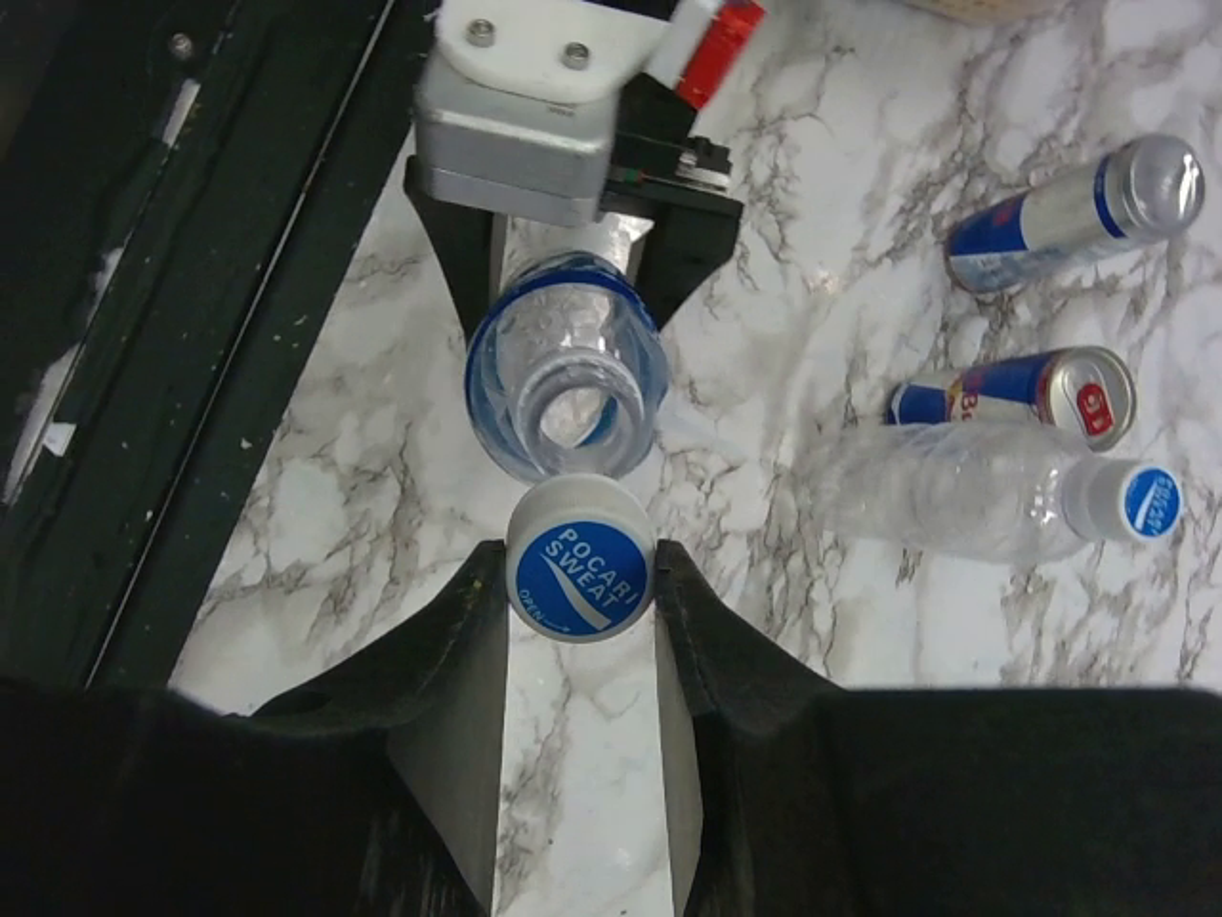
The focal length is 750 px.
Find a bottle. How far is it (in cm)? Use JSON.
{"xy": [1020, 495], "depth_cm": 29.3}
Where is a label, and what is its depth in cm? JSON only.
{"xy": [583, 574], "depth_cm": 14.1}
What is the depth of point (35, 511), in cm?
36.2
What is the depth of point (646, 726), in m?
0.436
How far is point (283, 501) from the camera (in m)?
0.389
